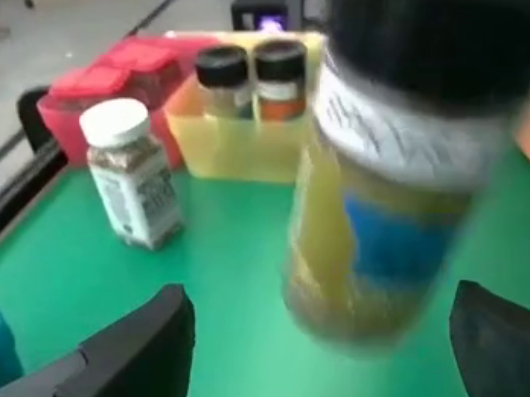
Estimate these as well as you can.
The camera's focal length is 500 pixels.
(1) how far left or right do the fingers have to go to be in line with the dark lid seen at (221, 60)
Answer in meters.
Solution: 0.056 meters left.
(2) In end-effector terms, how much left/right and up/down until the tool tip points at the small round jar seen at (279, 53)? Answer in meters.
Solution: 0.008 meters left, then 0.049 meters up.
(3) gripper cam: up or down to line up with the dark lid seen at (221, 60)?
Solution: Up.
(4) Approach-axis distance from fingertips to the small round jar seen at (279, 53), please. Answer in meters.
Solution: Approximately 0.327 meters.
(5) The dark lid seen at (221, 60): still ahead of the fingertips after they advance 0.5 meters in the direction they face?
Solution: Nope.
